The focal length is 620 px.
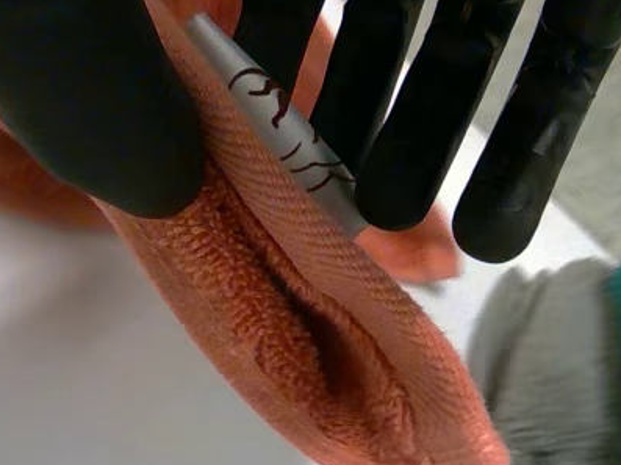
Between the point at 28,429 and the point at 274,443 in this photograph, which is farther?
the point at 274,443

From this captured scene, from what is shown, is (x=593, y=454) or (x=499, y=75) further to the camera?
(x=499, y=75)

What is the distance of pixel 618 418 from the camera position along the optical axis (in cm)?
18.9

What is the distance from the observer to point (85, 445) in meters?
0.150

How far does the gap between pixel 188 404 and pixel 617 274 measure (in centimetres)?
21.0

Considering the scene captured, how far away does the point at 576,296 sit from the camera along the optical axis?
0.276 metres

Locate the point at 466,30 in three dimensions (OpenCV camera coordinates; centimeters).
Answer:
(3.1, -4.1, 12.5)

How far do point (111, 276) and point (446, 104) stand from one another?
117mm

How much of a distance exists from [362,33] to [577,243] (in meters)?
0.465

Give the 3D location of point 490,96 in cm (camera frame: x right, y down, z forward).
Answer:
(16.6, -12.6, 57.3)

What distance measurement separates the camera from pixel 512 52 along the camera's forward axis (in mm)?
551

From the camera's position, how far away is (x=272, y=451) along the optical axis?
0.182m

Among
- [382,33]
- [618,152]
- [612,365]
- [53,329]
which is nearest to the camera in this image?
[382,33]

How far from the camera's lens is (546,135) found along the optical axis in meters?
0.115

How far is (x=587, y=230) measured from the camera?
581 millimetres

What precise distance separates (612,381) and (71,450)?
0.171 metres

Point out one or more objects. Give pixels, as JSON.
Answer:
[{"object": "small grey label", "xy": [277, 133]}]

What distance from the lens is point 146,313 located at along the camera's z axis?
0.618 ft
